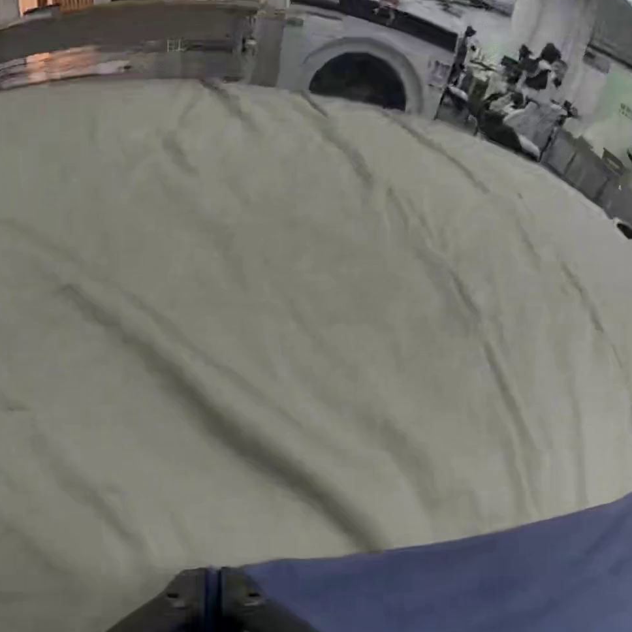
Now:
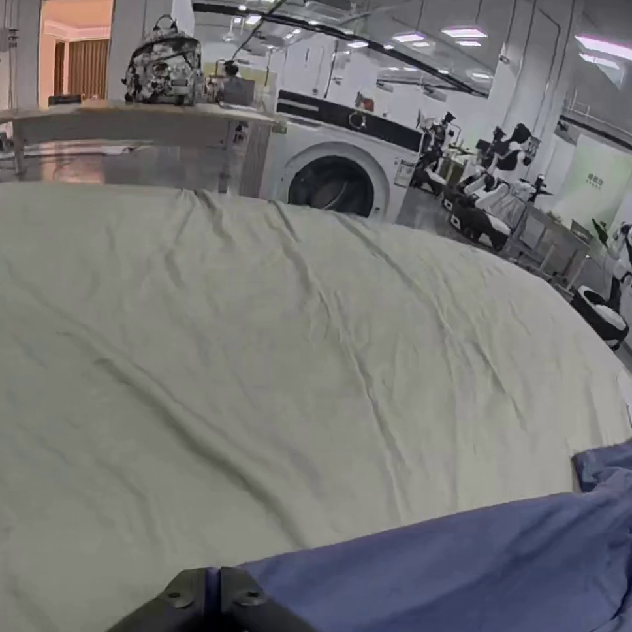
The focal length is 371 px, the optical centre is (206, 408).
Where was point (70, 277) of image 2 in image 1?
[32, 177]
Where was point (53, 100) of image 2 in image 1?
[29, 12]
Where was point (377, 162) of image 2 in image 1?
[408, 61]
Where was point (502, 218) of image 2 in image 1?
[530, 138]
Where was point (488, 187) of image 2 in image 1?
[516, 104]
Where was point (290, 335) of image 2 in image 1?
[358, 237]
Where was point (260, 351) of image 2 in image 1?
[320, 259]
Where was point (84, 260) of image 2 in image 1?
[54, 156]
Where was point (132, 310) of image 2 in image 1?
[119, 208]
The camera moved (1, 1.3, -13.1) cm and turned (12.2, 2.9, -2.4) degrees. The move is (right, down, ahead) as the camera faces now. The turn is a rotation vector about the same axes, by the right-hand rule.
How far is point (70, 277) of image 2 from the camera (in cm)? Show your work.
Match in image 1: (32, 177)
Lens distortion: too large to triangulate
Depth ~ 41.9 cm
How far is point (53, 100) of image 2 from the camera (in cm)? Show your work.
Match in image 1: (29, 12)
Lens distortion: too large to triangulate
Depth ~ 99.0 cm
